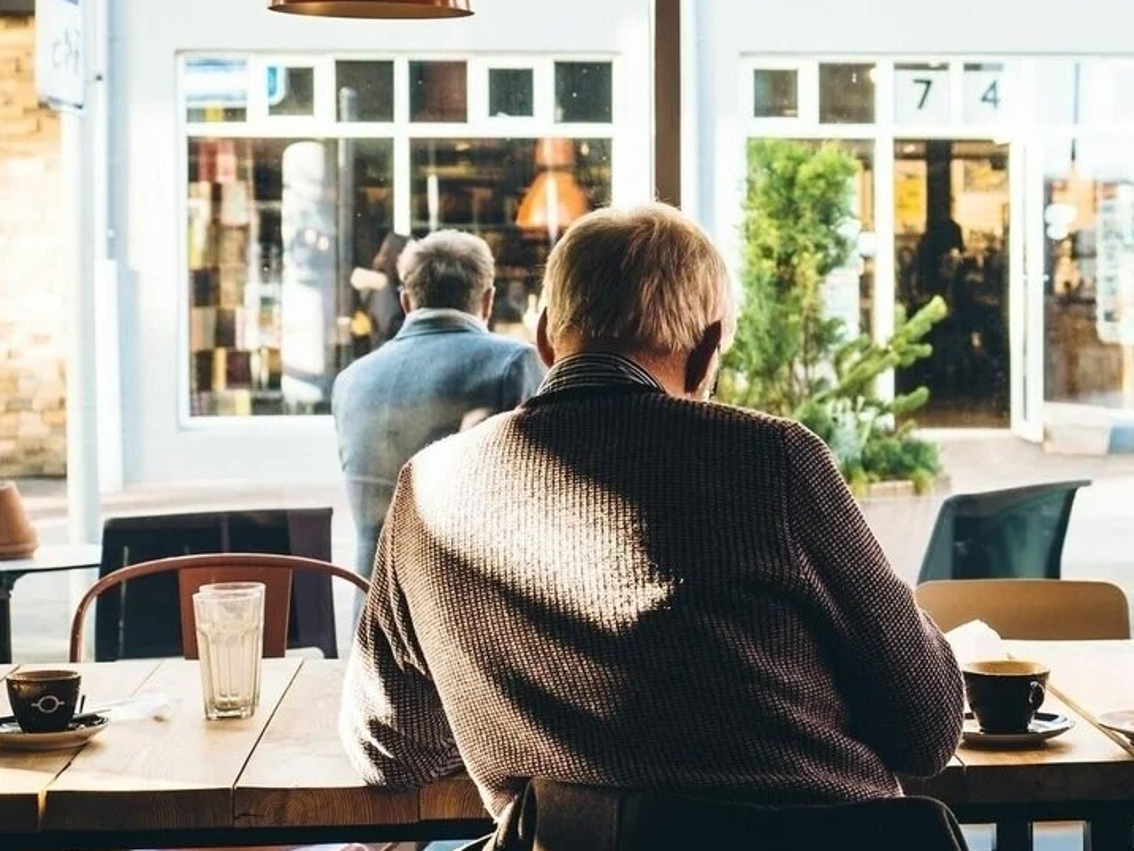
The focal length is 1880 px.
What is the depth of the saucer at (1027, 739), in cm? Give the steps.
Edge pixels: (962, 734), (1074, 726)
Actual size ≈ 13.8 cm
Apparent size = √((1074 − 962)² + (734 − 726)²) = 112 px
Depth = focal length × actual size / apparent size = 1880 × 13.8 / 112 = 231.6 cm
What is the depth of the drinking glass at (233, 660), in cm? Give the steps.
Edge pixels: (229, 583), (229, 720)
Actual size ≈ 17.6 cm
Apparent size = 720 − 583 = 137 px
Depth = focal length × actual size / apparent size = 1880 × 17.6 / 137 = 241.5 cm
